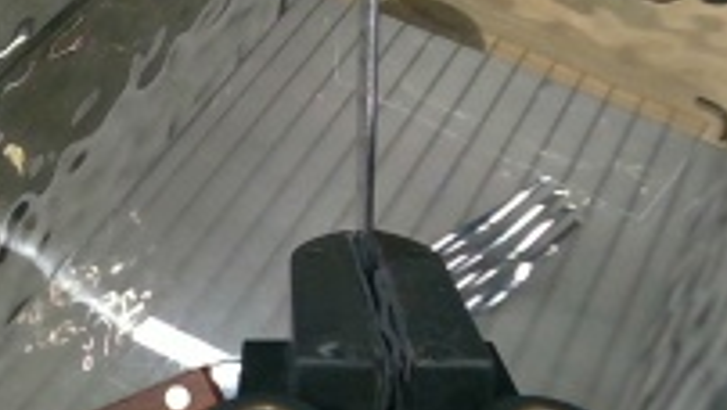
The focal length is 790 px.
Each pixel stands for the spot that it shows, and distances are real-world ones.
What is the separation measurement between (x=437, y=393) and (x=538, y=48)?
8.53 inches

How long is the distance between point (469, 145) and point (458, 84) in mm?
25

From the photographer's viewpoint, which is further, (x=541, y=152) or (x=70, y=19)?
(x=541, y=152)

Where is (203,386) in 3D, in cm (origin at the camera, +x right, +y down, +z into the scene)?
(-4.0, 4.5, 18.8)

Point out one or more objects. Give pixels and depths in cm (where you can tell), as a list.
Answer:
- thin metal utensil (368, 77)
- fork (498, 249): 23.1 cm

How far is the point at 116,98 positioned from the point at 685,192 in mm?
170

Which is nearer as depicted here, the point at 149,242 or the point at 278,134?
the point at 149,242

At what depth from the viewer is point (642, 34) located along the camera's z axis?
260 millimetres

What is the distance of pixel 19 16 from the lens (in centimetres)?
19.0

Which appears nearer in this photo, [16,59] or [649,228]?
[16,59]

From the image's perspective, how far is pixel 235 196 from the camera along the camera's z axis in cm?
23.2

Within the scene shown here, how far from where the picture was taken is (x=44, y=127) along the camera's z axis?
17.8 centimetres

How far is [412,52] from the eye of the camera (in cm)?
27.0

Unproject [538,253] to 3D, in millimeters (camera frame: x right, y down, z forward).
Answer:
(50, 14, 232)

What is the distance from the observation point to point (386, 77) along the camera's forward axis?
0.862ft

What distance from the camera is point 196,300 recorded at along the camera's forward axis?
0.696 ft

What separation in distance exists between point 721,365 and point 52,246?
0.160 metres

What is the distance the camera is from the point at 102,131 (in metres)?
0.202
